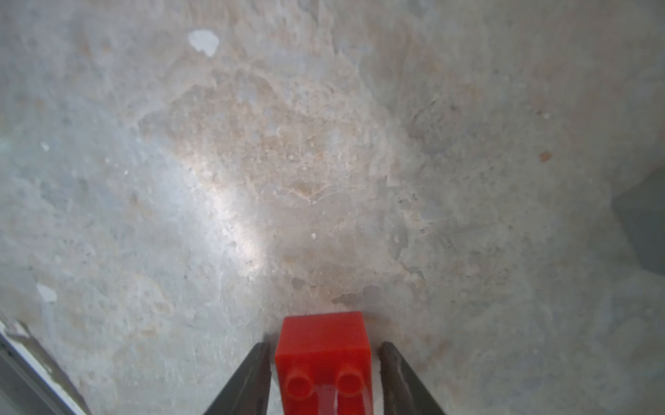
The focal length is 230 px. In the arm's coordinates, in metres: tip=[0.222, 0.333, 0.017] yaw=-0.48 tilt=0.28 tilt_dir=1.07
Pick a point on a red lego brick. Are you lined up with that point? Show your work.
Red lego brick: at (324, 345)
Where the gripper would land: (323, 353)
Gap right in the image ≈ 0.000 m
Gap up in the image ≈ 0.016 m
Image right, in the arm's axes = (cos(yaw), sin(yaw)) = (cos(-0.48), sin(-0.48)) = (0.887, -0.462)
Image up, in the arm's axes = (-sin(yaw), cos(yaw)) = (0.462, 0.887)
Move = gap right · image right + gap up · image up = 0.000 · (0.887, -0.462) + 0.016 · (0.462, 0.887) = (0.007, 0.014) m
New position = tip + move = (0.222, 0.333) + (0.007, 0.014) = (0.229, 0.347) m
Distance to move = √(0.007² + 0.014²) = 0.016 m
Lined up (within 0.02 m)? 0.016 < 0.02, so yes
